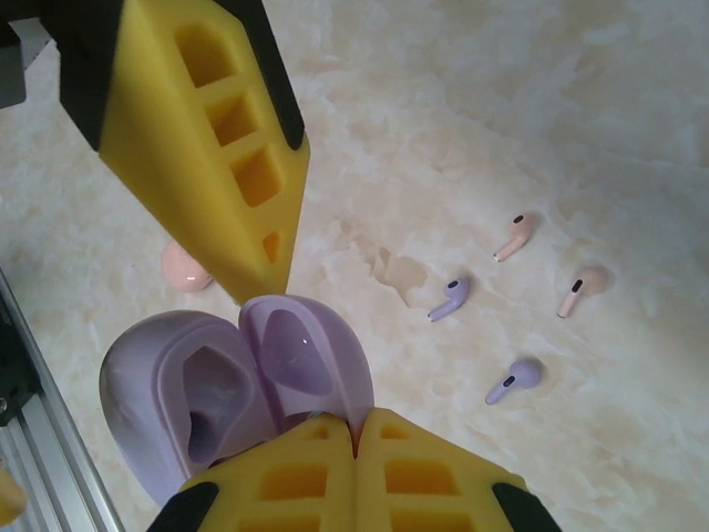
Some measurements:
Measured sideways from the fingers, the position of the pink earbud at (523, 224) is 100 mm to the right.
Measured against the claw, the purple case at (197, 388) lies left.
The lateral correction needed for the purple earbud at (456, 288) is to the right.
The along-axis distance from the fingertips to the pink earbud at (523, 224) works out to 175 mm.
